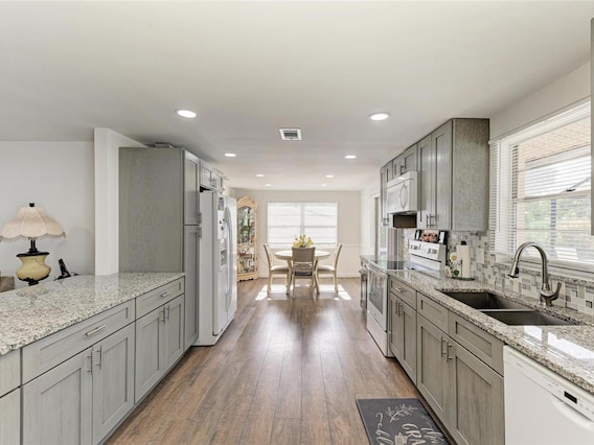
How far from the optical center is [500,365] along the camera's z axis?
132 cm

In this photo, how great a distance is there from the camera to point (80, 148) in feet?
10.5

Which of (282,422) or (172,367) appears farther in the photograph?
(172,367)

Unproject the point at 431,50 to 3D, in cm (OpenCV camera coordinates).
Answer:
(67, -86, 148)

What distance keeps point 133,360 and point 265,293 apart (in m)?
3.83

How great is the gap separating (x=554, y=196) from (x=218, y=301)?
3151mm

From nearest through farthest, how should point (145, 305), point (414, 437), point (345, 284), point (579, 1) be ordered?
point (579, 1), point (414, 437), point (145, 305), point (345, 284)

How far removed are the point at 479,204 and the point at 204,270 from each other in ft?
9.15

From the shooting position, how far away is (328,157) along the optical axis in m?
3.84

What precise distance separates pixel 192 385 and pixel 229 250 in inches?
65.3

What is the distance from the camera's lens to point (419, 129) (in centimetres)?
272

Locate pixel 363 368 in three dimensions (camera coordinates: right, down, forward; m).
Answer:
(0.63, 1.37, 2.82)

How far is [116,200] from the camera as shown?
2.96 metres

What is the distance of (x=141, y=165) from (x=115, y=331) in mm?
1665

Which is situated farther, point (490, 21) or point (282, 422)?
point (282, 422)

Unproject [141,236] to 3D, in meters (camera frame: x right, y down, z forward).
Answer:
(-1.50, 0.14, 2.99)

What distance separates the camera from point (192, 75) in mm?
1781

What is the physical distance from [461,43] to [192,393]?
2.94m

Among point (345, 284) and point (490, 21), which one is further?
point (345, 284)

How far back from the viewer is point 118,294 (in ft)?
7.03

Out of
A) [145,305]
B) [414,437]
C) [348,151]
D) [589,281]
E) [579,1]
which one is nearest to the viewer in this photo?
[579,1]

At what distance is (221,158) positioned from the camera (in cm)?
401

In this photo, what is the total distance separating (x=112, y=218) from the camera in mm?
2914
